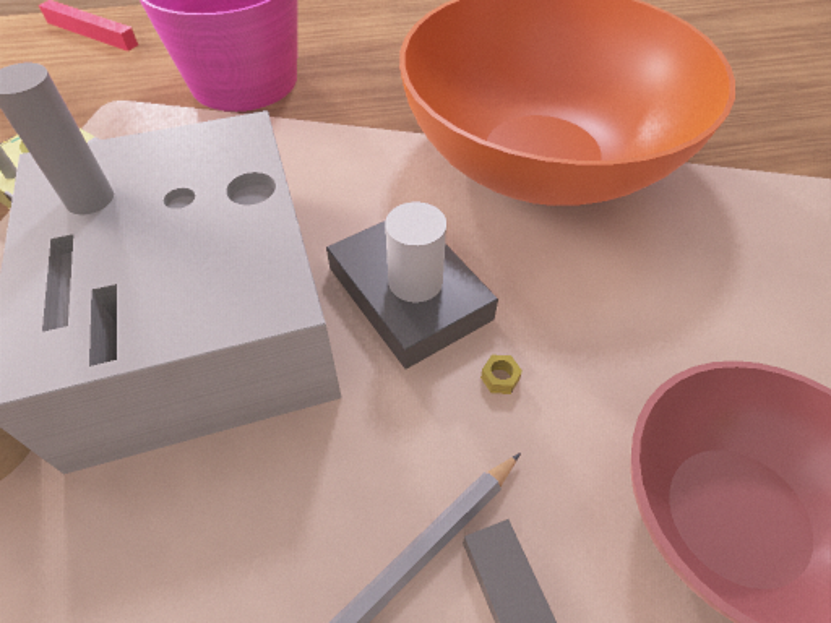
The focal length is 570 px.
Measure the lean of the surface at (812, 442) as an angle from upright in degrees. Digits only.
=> 35
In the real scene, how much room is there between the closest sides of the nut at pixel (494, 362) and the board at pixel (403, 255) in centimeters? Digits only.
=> 2
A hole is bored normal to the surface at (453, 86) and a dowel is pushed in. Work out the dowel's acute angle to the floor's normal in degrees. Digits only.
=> 48
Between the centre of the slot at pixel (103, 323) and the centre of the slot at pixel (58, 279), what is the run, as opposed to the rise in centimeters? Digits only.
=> 3
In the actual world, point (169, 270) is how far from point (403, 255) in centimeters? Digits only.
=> 10
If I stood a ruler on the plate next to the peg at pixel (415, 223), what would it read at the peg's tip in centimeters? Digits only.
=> 4
